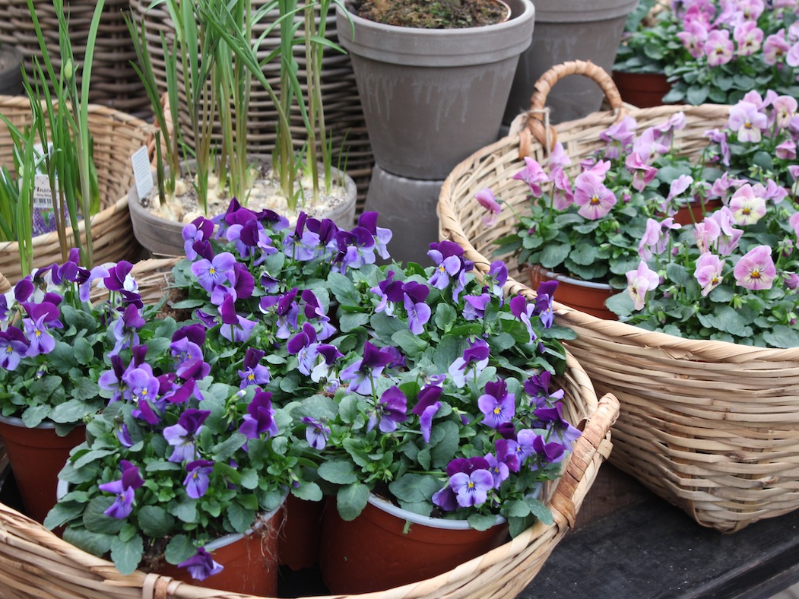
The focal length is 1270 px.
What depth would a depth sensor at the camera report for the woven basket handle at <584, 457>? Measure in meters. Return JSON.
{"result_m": 1.12}

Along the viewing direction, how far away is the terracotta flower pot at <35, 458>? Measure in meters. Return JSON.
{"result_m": 1.18}

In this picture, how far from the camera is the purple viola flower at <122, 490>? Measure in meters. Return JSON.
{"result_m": 1.01}

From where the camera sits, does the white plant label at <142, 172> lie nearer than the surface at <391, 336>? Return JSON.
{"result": false}

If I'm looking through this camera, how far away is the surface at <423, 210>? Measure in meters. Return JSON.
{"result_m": 1.73}

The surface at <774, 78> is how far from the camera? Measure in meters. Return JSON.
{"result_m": 1.97}

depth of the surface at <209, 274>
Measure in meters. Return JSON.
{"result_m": 1.24}

